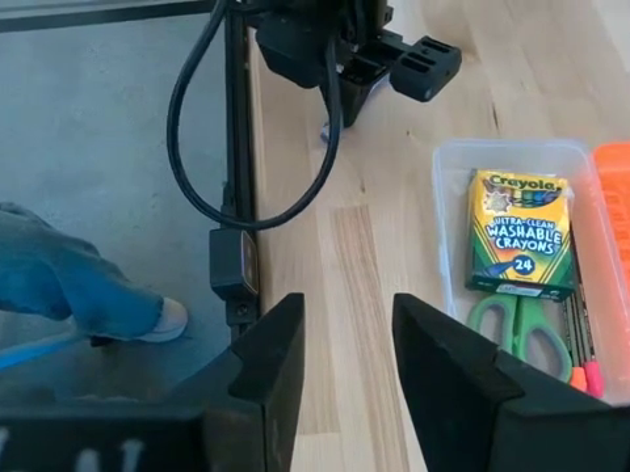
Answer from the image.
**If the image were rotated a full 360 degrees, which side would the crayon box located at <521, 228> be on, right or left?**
right

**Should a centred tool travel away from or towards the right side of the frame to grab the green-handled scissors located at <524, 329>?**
towards

